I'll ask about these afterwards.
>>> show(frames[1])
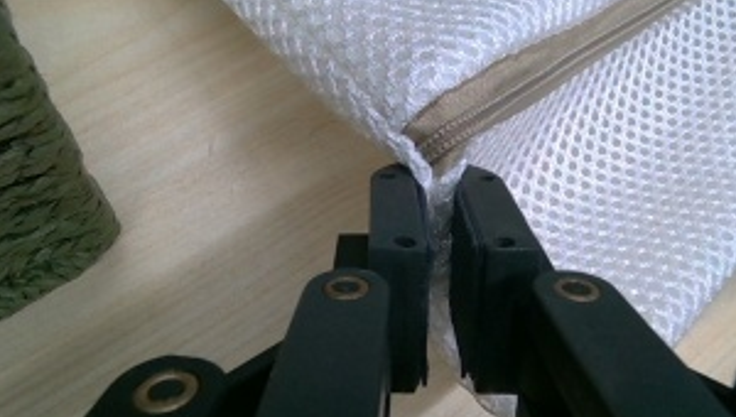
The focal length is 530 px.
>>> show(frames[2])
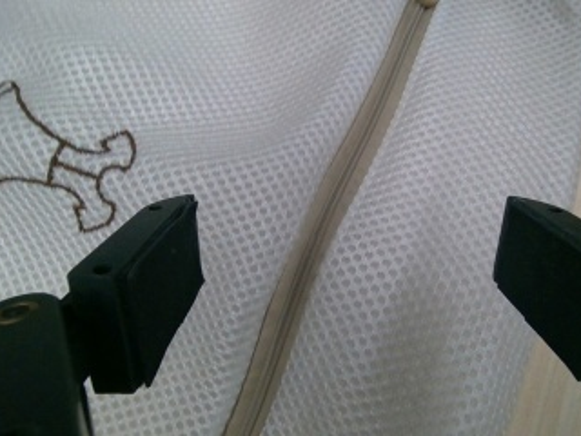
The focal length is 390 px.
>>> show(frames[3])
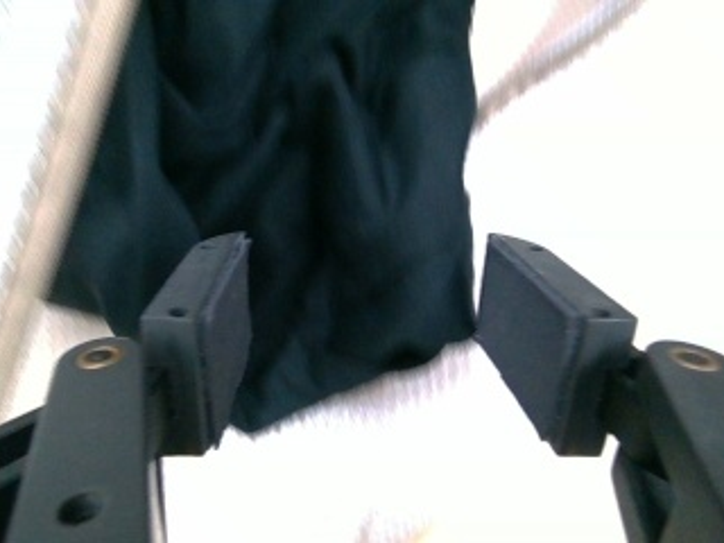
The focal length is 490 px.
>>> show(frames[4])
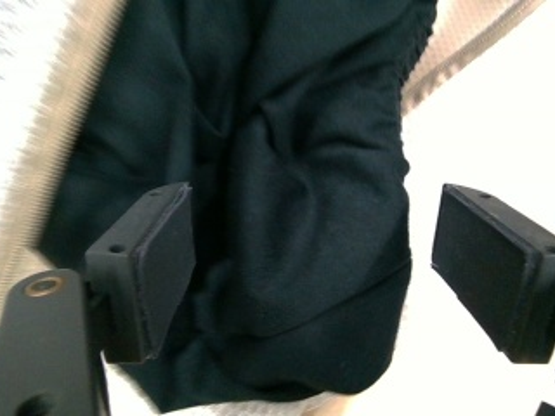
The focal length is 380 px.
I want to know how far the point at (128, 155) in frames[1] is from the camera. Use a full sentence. Relative to the camera, the point at (128, 155) in frames[1] sits at a depth of 0.139 m.
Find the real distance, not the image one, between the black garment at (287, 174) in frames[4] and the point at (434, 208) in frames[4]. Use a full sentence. The straight-line distance between the black garment at (287, 174) in frames[4] and the point at (434, 208) in frames[4] is 0.079 m.
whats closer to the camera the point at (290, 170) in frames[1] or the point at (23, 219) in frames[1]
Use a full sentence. Measured from the camera, the closer of the point at (290, 170) in frames[1] and the point at (23, 219) in frames[1] is the point at (23, 219) in frames[1].
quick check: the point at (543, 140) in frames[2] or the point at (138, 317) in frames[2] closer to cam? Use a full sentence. Comparing the point at (543, 140) in frames[2] and the point at (138, 317) in frames[2], the smaller distance from the camera belongs to the point at (138, 317) in frames[2].
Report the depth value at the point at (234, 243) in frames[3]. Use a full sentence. In camera coordinates, the point at (234, 243) in frames[3] has a depth of 0.092 m.
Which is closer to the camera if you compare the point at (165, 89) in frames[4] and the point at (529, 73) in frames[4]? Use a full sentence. Checking the point at (165, 89) in frames[4] against the point at (529, 73) in frames[4], the one with less depth is the point at (165, 89) in frames[4].
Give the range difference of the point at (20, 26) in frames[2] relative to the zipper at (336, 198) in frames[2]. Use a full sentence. With the zipper at (336, 198) in frames[2] set to zero depth, the point at (20, 26) in frames[2] sits at 0.036 m.
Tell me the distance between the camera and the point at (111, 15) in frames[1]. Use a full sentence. The image puts the point at (111, 15) in frames[1] at a depth of 0.152 m.
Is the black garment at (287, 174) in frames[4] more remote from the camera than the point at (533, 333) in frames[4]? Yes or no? yes
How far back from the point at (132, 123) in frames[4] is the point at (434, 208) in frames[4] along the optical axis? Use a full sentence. Compared with the point at (132, 123) in frames[4], the point at (434, 208) in frames[4] is farther from the lens by 0.046 m.
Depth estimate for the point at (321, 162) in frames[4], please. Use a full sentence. The depth of the point at (321, 162) in frames[4] is 0.107 m.
